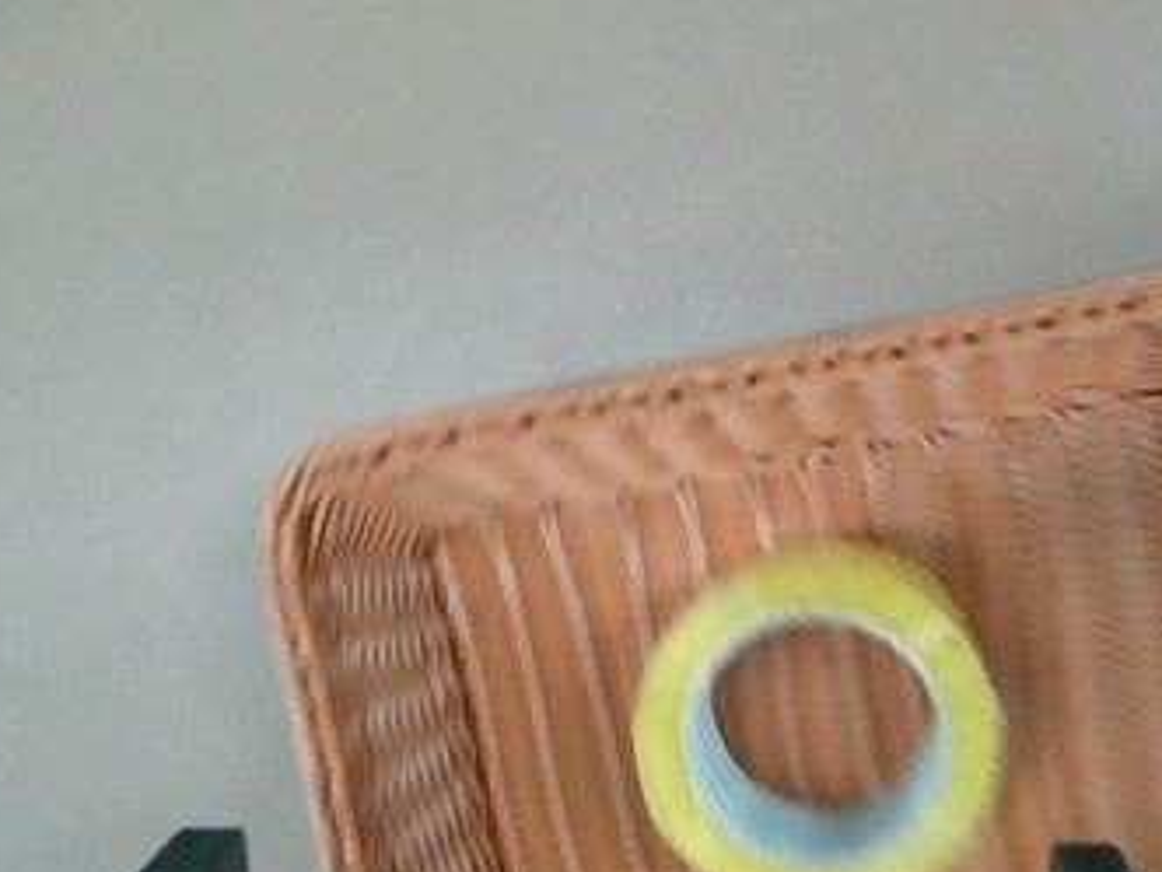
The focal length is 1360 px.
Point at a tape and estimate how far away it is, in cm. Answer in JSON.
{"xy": [792, 859], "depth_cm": 42.9}
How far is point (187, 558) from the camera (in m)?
0.497
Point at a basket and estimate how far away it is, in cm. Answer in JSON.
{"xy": [1153, 474], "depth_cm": 45.0}
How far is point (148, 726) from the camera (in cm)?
50.1
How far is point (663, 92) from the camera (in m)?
0.469
